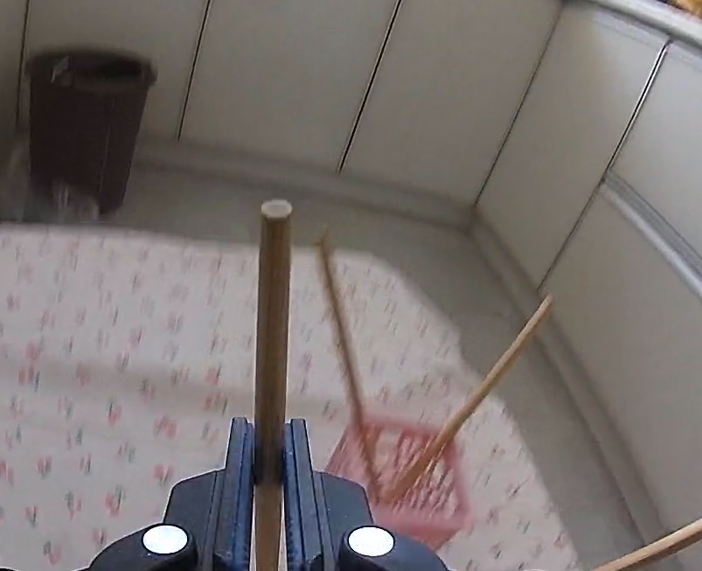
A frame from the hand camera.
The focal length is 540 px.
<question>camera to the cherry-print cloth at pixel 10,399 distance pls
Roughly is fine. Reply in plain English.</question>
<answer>34cm, roughly.</answer>
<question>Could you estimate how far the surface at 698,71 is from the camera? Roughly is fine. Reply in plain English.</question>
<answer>Close to 78cm.</answer>
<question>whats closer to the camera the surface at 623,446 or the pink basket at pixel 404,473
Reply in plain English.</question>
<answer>the pink basket at pixel 404,473</answer>
